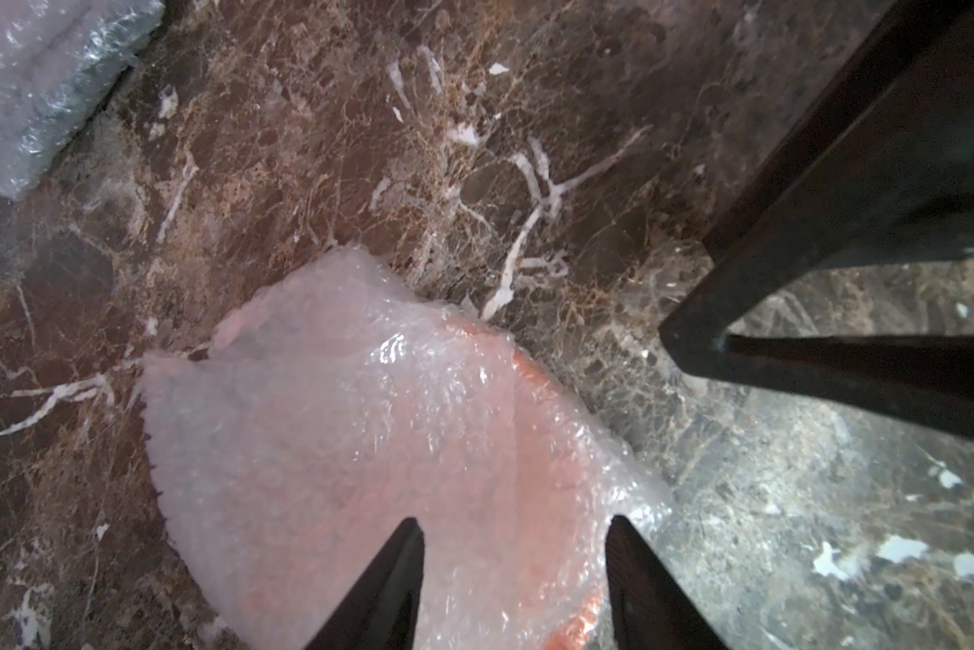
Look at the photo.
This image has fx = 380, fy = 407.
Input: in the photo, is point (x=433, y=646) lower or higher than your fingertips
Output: Point (x=433, y=646) is lower in the photo.
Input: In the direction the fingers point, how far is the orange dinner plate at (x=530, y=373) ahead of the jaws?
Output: The orange dinner plate at (x=530, y=373): 2.5 in.
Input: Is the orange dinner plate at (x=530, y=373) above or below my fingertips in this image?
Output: In the image, the orange dinner plate at (x=530, y=373) is above the fingertips.
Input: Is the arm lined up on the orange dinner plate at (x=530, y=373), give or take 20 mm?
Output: Yes.
